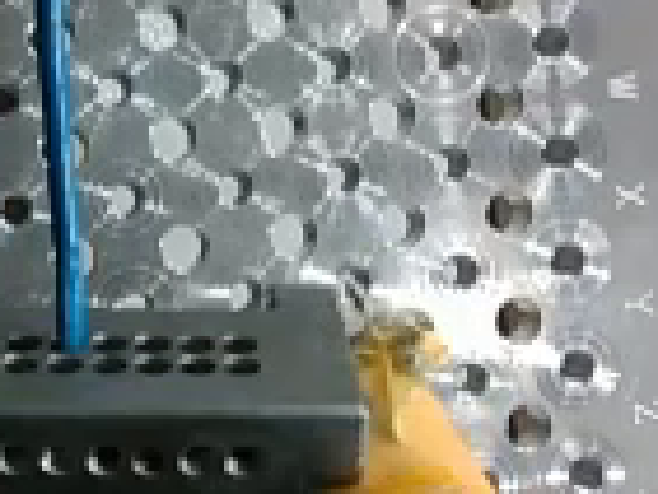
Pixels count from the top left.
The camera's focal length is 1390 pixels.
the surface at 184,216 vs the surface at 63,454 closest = the surface at 63,454
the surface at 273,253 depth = 25.7 cm
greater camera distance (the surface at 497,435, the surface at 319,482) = the surface at 497,435
